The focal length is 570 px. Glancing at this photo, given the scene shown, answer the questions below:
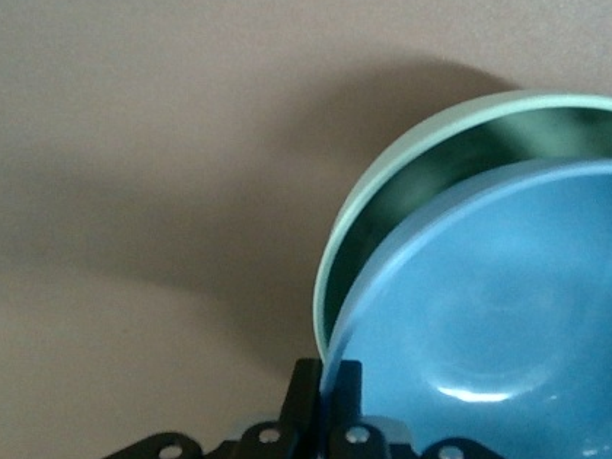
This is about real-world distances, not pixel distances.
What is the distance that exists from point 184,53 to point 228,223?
6.4cm

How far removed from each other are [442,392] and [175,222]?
116 mm

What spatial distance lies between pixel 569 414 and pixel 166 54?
0.186 metres

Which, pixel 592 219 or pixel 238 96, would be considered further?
pixel 238 96

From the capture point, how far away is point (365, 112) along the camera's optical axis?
0.200 m

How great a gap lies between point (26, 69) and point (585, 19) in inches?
7.56

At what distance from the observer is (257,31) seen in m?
0.189

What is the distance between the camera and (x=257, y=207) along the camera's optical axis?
0.710 feet

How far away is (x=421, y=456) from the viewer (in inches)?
4.50

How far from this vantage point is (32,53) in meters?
0.193

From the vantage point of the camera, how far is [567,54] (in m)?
0.190

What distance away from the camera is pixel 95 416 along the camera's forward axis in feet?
0.847

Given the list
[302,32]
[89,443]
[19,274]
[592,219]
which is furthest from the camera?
[89,443]

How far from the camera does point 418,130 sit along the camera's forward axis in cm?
18.5

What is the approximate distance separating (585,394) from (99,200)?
0.187 m

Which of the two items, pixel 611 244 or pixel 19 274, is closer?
pixel 611 244

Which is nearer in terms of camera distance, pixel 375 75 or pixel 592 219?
pixel 592 219

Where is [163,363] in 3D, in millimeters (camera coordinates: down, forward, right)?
(56, 246, -59)

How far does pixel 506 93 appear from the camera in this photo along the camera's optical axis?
0.177 meters

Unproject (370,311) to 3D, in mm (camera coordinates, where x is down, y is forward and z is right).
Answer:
(25, 177, 20)

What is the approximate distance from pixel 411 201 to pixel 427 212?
5.8cm

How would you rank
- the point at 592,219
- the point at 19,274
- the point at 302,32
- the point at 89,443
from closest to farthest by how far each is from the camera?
1. the point at 592,219
2. the point at 302,32
3. the point at 19,274
4. the point at 89,443

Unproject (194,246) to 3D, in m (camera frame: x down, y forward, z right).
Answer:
(0.006, 0.223, -0.042)
